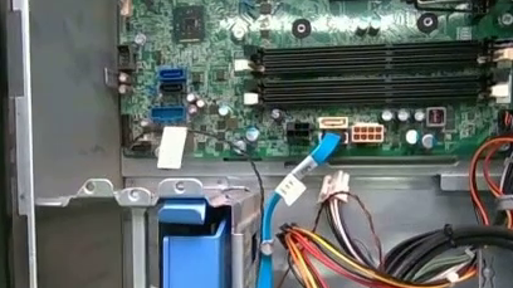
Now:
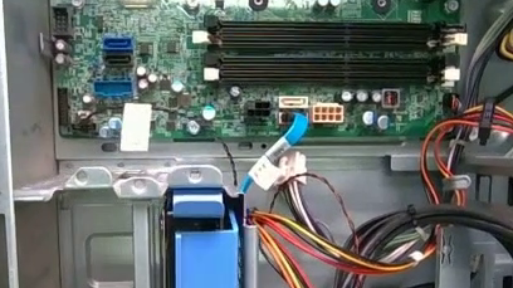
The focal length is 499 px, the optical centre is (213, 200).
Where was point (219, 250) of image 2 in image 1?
[201, 254]
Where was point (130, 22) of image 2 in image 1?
[184, 54]
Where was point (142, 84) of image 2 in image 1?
[191, 109]
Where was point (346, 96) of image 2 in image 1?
[387, 115]
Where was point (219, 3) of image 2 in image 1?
[264, 33]
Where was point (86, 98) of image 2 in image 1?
[143, 123]
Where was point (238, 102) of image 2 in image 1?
[281, 124]
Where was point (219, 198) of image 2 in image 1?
[201, 207]
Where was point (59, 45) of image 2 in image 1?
[122, 78]
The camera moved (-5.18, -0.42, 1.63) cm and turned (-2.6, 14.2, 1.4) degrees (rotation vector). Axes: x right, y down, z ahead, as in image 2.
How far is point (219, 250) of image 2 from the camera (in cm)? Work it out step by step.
In image 1: (201, 254)
Lens distortion: small
Corrected for the turn = (201, 254) rotated by (2.6, -14.2, -1.4) degrees = (75, 234)
Parallax in x = 75 - 219 = -144 px
Pixels from centre = 75 - 213 = -138 px
Depth = (focal length · move right - pixels from centre · move ahead) / parallax = (499 · (-5.18) - (-138) · 1.63) / (-144) = (-2584.82 - (-224.94)) / (-144) = -2359.88 / (-144) = 16.4 cm
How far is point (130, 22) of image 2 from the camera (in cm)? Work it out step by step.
In image 1: (184, 54)
Lens distortion: small
Corrected for the turn = (184, 54) rotated by (2.6, -14.2, -1.4) degrees = (50, 24)
Parallax in x = 50 - 130 = -80 px
Pixels from centre = 50 - 213 = -163 px
Depth = (focal length · move right - pixels from centre · move ahead) / parallax = (499 · (-5.18) - (-163) · 1.63) / (-80) = (-2584.82 - (-265.69)) / (-80) = -2319.13 / (-80) = 29.0 cm
